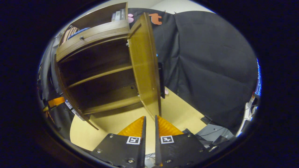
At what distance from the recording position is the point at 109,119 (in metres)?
0.516

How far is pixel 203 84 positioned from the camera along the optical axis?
0.756 m

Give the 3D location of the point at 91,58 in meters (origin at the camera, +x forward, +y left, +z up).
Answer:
(0.518, 0.558, 0.299)

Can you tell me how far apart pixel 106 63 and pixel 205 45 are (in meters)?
1.047

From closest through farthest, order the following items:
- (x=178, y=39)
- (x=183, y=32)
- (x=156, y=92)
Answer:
(x=156, y=92) → (x=183, y=32) → (x=178, y=39)

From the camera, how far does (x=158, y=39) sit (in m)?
0.769

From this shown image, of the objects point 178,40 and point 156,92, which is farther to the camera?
point 178,40

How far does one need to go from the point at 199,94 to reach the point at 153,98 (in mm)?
922

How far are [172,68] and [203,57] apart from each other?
1.593ft

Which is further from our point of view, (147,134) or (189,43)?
(189,43)

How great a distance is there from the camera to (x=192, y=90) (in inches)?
38.72

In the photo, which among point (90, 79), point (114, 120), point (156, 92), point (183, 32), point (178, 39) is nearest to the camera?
point (156, 92)

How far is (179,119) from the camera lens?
438 millimetres

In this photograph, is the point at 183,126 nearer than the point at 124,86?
Yes

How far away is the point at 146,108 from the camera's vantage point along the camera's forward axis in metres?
0.441

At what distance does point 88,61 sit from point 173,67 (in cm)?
107.0

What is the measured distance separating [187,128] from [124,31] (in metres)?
0.735

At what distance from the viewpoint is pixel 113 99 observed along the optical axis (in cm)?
60.7

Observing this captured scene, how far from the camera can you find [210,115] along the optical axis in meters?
0.753

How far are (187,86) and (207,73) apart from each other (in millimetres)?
442

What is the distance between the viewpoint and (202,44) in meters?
0.539

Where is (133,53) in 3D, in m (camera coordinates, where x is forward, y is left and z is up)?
(0.302, 0.070, 0.164)

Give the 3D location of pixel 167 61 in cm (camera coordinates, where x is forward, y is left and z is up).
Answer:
(94.8, -24.3, 37.2)
